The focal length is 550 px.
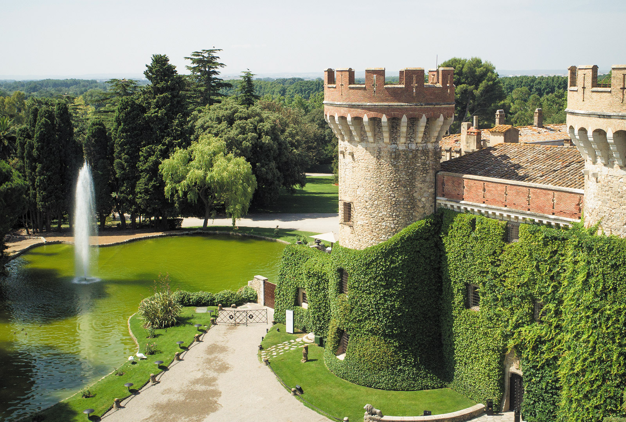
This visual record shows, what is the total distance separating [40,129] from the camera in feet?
159

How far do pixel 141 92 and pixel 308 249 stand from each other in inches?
1239

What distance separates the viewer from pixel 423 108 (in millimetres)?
21172

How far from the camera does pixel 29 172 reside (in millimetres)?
48812

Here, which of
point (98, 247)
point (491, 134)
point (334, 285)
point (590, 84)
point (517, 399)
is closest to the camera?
point (590, 84)

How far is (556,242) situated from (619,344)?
3.54 metres

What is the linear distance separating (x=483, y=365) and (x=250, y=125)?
41502 mm

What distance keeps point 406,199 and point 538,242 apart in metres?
5.37

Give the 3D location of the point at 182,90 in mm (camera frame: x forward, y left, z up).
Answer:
(55531, 13112, 12132)

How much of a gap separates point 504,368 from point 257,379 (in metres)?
10.4

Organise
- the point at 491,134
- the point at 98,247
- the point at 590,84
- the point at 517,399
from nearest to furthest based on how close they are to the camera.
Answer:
the point at 590,84, the point at 517,399, the point at 491,134, the point at 98,247

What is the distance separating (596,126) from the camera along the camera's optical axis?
635 inches

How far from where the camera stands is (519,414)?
19.4 meters

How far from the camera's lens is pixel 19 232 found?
52.4 m

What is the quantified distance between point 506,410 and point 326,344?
8164 mm

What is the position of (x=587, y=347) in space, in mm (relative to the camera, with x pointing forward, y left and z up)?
(17125, -8468, -4237)

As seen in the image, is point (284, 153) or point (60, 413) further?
point (284, 153)

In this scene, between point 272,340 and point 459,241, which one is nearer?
point 459,241

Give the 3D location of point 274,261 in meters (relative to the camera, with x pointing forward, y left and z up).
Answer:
(40.81, 2.84, -3.70)

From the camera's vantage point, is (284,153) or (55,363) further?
(284,153)

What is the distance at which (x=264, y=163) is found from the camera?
188ft

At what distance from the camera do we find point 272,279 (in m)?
36.3

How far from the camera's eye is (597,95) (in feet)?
52.8
